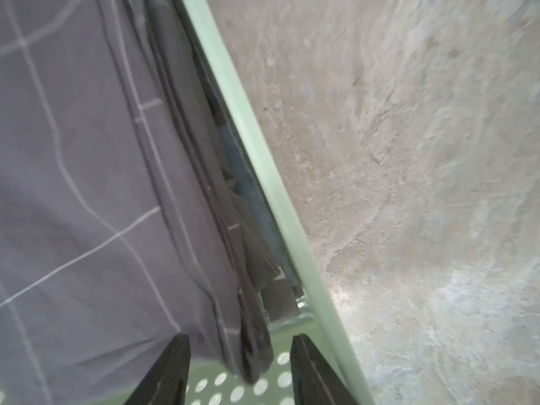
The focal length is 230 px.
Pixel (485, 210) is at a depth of 15.4 cm.
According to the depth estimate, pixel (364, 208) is 15.6 cm from the camera.
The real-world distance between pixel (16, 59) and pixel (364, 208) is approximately 18.8 cm.
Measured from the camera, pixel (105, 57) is 7.9 cm away.
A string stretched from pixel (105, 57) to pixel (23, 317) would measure 12.4 cm.
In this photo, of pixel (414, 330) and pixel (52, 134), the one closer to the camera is pixel (52, 134).
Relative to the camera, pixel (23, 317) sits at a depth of 9.8 cm.
